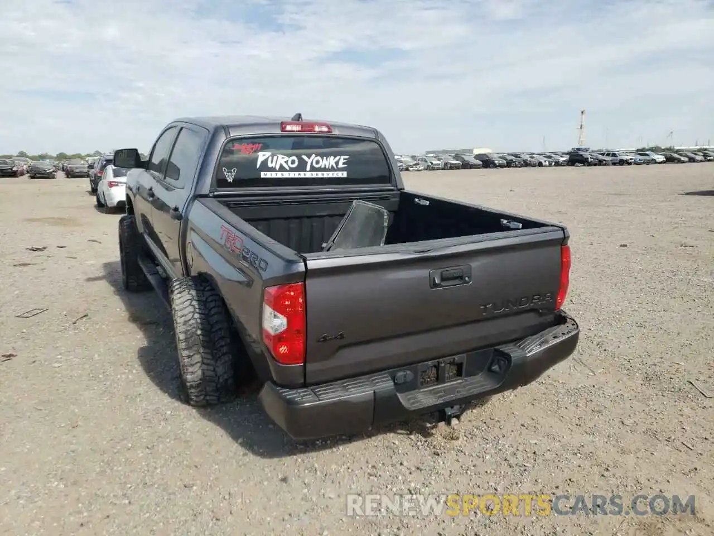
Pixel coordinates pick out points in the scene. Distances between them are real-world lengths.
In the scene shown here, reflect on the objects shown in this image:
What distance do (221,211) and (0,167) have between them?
4412cm

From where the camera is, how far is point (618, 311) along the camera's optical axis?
5676mm

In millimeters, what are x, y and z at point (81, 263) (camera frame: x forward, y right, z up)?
(8141, -4190, 72)

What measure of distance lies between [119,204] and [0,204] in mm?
6744

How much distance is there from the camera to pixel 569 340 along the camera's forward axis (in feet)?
11.1

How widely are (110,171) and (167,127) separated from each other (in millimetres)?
9663

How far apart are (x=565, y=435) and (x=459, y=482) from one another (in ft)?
2.89

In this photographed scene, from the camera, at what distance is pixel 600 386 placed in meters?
4.05

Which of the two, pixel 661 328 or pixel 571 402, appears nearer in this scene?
pixel 571 402

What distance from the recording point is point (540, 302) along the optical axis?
330 centimetres

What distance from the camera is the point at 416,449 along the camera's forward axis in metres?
3.28

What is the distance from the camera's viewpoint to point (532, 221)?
11.4ft

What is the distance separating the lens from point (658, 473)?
3031 millimetres

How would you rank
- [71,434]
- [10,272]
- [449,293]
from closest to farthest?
[449,293], [71,434], [10,272]

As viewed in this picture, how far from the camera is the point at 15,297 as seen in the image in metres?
6.25

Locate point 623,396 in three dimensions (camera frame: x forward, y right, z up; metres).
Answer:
(3.90, 1.94, -0.93)

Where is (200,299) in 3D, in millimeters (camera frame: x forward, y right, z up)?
(3494, -1020, -205)

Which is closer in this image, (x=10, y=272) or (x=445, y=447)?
(x=445, y=447)

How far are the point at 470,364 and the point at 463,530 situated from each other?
909 millimetres

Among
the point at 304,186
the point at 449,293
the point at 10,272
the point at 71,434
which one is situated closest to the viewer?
the point at 449,293

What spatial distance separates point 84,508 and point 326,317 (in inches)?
62.9

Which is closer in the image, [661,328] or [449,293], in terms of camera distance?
[449,293]

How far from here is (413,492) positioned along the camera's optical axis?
2.91m
